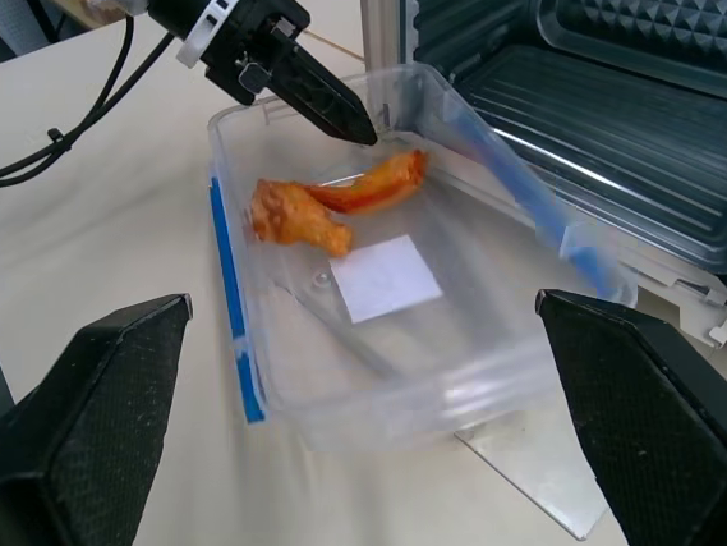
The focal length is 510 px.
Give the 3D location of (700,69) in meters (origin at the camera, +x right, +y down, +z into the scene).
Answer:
(0.249, -0.150, 0.376)

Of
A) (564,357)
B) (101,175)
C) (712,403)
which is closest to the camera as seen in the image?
(712,403)

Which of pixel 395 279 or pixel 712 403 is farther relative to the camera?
pixel 395 279

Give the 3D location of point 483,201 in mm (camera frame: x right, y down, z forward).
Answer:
(76, -46, 325)

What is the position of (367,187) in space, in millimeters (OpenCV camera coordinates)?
(2, -53, 313)

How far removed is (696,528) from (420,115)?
329 mm

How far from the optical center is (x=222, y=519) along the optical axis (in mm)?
227

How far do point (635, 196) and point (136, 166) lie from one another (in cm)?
36.8

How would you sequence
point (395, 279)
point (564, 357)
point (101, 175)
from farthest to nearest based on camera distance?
1. point (101, 175)
2. point (395, 279)
3. point (564, 357)

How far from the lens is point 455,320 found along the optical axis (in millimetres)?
286

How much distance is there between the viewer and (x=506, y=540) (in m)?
0.213

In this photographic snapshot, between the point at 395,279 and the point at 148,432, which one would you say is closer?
the point at 148,432

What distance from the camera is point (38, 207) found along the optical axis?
0.385 metres

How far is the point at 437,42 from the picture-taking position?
1.146 feet

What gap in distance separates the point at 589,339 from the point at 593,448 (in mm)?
17

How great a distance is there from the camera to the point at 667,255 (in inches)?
10.65

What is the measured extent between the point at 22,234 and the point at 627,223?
412 mm

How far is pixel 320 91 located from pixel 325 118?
0.016 m

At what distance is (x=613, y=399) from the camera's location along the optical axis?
0.254 ft

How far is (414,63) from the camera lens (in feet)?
1.120

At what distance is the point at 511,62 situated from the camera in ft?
1.333

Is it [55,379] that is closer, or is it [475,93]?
[55,379]

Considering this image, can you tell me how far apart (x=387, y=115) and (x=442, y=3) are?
0.265ft
